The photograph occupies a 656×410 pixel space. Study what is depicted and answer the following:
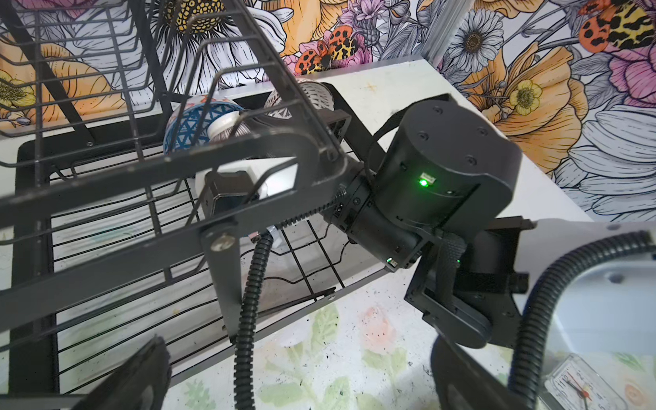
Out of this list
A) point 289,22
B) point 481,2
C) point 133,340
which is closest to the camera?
point 133,340

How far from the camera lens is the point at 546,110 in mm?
578

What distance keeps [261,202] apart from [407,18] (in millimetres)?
676

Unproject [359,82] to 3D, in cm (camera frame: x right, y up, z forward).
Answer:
(6.3, 24.3, 57.3)

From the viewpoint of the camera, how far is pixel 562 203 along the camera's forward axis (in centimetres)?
51.3

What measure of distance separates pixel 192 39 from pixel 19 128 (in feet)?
0.963

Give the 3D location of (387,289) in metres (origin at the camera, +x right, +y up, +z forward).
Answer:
(0.074, -0.102, 0.354)

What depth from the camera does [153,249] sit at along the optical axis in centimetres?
7.6

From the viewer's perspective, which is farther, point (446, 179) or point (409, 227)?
point (409, 227)

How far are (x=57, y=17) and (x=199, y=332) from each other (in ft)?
1.323

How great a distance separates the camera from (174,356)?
0.258m

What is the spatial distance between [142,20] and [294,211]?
274 millimetres

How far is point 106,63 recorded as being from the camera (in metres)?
0.363

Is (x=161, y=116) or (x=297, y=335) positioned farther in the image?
(x=161, y=116)

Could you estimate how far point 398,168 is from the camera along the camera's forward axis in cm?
15.8

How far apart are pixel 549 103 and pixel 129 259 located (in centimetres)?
72.5

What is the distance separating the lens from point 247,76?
1.656 ft

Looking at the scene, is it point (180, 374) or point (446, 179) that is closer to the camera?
point (446, 179)

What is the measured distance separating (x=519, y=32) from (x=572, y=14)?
80 millimetres

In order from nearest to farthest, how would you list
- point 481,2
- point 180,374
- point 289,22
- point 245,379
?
point 245,379 → point 180,374 → point 289,22 → point 481,2

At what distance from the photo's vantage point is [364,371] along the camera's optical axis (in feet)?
0.983

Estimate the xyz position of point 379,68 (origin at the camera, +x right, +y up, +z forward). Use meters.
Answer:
(0.112, 0.290, 0.616)

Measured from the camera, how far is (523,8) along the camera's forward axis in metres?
0.555
